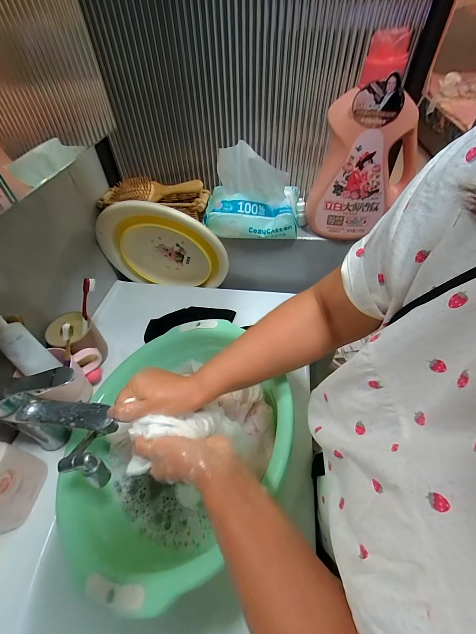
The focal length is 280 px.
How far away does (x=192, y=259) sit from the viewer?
0.660 meters

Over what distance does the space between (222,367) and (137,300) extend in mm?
373

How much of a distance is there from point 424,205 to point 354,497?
22.6 cm

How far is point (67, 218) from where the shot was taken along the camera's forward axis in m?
0.570

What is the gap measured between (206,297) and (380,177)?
42.8 cm

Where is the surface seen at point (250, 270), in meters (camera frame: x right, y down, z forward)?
(0.031, -0.115, 0.694)

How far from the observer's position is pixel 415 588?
14.1cm

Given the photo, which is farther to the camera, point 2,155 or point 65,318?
point 2,155

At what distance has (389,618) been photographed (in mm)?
140

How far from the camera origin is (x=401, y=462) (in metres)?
0.178

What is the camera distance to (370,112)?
430 millimetres

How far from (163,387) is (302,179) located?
0.568m

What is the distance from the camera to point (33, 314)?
638 mm

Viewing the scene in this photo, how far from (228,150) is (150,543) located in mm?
653

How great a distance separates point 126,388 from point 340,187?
0.493 meters

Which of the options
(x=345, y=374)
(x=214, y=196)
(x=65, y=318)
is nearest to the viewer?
(x=345, y=374)

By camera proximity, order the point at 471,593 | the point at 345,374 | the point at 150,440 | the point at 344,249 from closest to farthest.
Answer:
1. the point at 471,593
2. the point at 345,374
3. the point at 150,440
4. the point at 344,249

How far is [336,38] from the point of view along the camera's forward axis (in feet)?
1.422

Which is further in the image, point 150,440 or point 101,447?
point 101,447

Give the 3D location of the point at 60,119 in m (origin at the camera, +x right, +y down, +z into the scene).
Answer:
(-0.785, -0.874, 1.223)

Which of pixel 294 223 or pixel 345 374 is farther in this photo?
pixel 294 223

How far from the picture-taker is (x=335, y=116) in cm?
46.5

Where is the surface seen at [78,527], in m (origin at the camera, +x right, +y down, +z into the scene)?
(-0.220, 0.290, 0.382)
